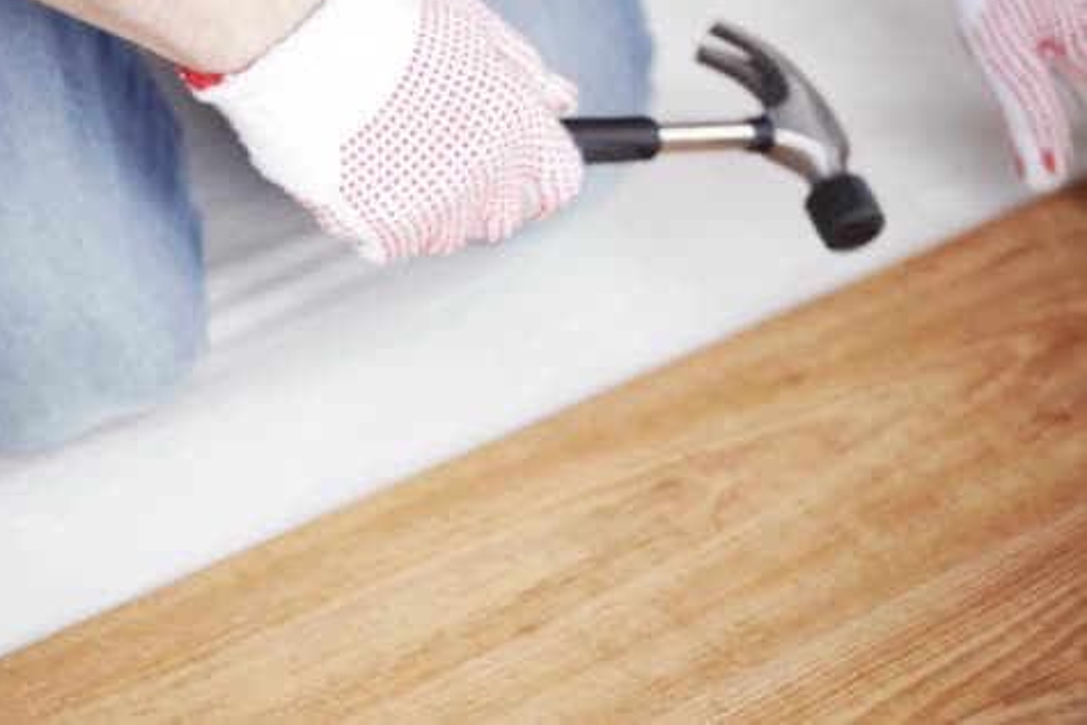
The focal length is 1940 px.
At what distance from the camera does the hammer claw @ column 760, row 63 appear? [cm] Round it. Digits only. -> 101
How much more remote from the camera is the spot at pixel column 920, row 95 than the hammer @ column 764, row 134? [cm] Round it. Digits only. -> 15
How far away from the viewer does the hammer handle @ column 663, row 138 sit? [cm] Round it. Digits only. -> 95
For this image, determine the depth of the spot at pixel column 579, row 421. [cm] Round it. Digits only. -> 96
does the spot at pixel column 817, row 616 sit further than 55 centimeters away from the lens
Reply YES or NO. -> YES
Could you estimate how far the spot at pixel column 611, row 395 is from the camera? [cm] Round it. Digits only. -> 97
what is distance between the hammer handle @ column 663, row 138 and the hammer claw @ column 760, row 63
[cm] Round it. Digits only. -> 9
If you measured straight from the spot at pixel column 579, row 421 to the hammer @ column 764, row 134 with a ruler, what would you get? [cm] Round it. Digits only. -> 17
